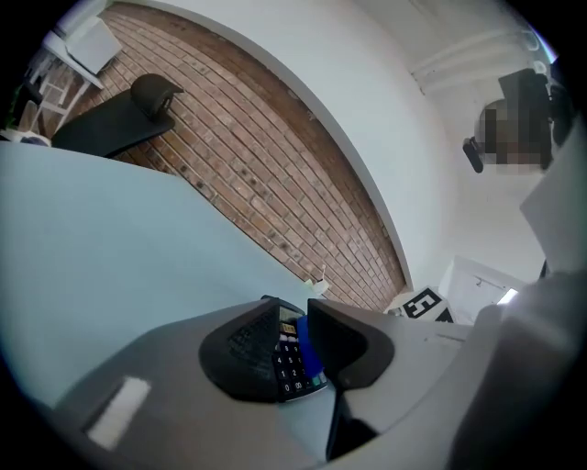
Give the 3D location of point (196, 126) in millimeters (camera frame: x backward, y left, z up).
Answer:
(-465, 438, 494)

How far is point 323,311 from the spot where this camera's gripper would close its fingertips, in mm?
33

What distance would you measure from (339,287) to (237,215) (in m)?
0.848

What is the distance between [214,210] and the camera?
1.769 ft

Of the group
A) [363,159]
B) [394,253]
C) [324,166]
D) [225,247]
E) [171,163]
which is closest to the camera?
[225,247]

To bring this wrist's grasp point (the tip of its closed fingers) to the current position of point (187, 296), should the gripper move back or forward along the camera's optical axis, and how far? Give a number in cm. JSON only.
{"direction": "forward", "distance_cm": 4.4}

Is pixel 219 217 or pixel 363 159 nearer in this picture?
pixel 219 217

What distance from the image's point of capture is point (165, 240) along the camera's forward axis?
184 millimetres

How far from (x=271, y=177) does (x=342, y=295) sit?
959 millimetres

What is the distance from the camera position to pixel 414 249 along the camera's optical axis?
0.943m

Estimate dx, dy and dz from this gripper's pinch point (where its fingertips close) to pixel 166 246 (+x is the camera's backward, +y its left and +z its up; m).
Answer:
(-0.068, 0.211, 0.033)

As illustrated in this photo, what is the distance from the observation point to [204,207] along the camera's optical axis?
1.574ft

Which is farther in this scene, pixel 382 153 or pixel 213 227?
pixel 382 153

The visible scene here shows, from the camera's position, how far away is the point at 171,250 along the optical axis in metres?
0.185

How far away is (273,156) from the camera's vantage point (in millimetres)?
613

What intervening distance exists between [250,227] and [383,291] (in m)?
1.398

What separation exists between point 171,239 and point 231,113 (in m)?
0.650

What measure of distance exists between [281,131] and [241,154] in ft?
0.743

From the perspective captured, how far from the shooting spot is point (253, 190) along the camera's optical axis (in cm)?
62.4

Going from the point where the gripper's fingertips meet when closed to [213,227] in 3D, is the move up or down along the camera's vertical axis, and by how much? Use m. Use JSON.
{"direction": "up", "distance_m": 0.075}

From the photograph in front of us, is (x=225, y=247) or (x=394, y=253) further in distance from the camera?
(x=394, y=253)

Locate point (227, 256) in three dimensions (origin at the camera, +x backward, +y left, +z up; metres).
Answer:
(-0.339, 0.167, -0.059)

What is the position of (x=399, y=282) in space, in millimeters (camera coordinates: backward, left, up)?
(-1278, -1192, -540)

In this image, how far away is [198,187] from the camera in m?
0.541

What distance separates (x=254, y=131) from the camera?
555 mm

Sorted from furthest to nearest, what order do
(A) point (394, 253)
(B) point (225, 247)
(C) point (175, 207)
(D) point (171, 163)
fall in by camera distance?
(A) point (394, 253) > (D) point (171, 163) > (B) point (225, 247) > (C) point (175, 207)

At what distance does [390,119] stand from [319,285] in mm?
1113
